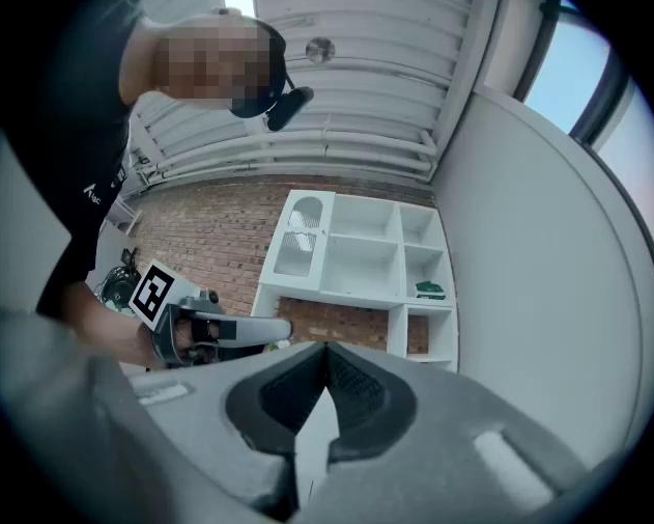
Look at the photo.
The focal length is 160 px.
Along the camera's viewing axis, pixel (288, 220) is 0.910 metres out.
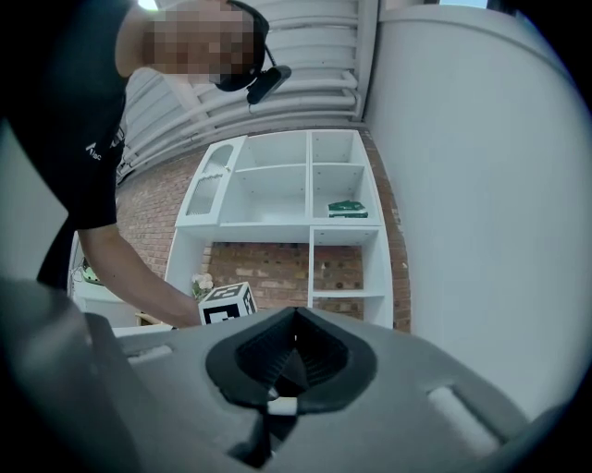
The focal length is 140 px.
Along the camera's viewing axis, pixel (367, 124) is 1.260 metres out.
